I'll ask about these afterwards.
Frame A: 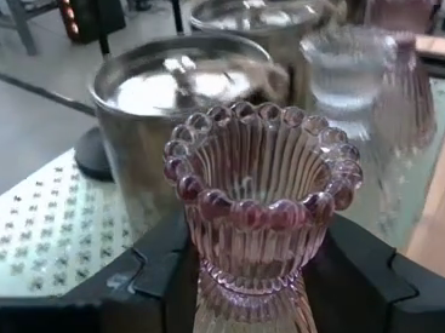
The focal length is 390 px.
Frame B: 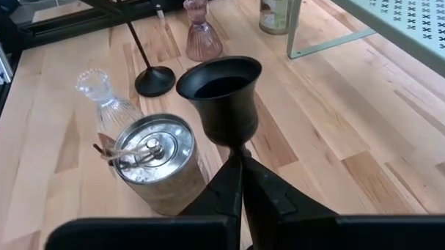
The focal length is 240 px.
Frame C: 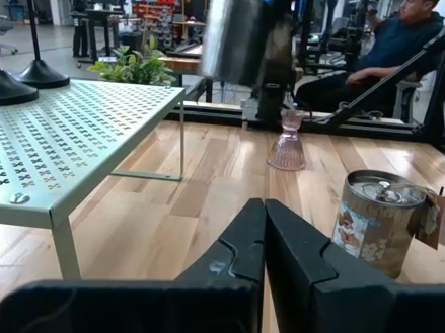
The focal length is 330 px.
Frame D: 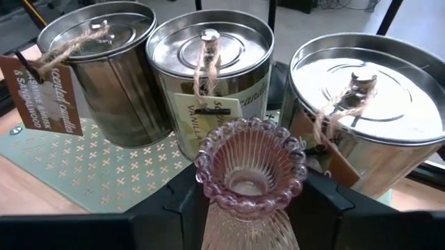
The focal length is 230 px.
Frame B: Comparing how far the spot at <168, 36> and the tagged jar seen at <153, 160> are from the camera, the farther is the spot at <168, 36>.
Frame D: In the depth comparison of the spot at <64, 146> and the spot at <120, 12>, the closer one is the spot at <120, 12>.
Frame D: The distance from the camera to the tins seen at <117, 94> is 5.8 inches.
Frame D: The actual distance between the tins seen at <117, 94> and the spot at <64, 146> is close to 3.8 inches.
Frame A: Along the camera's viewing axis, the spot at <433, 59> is 25.3 inches out.
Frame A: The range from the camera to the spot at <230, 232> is 2.9 inches.
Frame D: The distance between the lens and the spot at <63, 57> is 4.9 inches.
